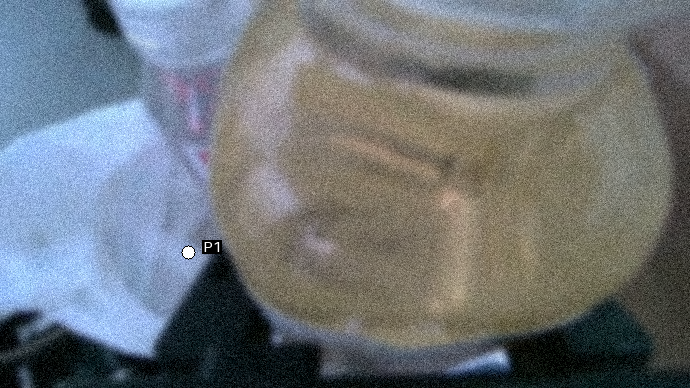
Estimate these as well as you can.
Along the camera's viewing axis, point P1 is 25.6 cm out.
